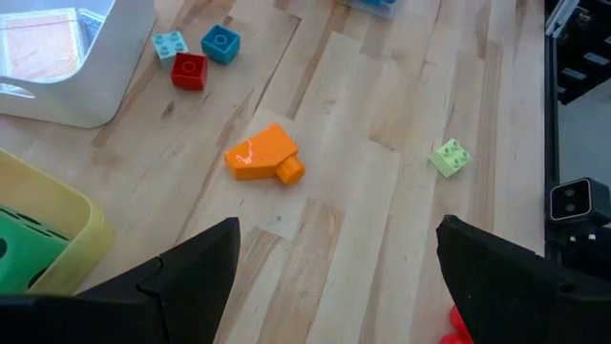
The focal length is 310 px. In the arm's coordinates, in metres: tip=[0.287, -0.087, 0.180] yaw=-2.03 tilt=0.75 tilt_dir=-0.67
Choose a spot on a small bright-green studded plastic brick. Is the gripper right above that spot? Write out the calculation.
Small bright-green studded plastic brick: at (451, 158)
Spot straight below the gripper: (279, 273)
Error right in the picture ~ 0.188 m
Error up in the picture ~ 0.125 m
Picture right, in the arm's axes = (cos(yaw), sin(yaw)) = (cos(-2.03), sin(-2.03)) = (-0.443, -0.896)
Picture up, in the arm's axes = (-sin(yaw), cos(yaw)) = (0.896, -0.443)
Move = error right * picture right + error up * picture up = 0.188 * (-0.443, -0.896) + 0.125 * (0.896, -0.443) = (0.029, -0.224) m
Goal = tip + move = (0.287, -0.087) + (0.029, -0.224) = (0.316, -0.311) m
Distance to move = sqrt(0.029**2 + (-0.224)**2) = 0.226 m
Lined up (within 0.02 m)? 0.226 >= 0.02, so no
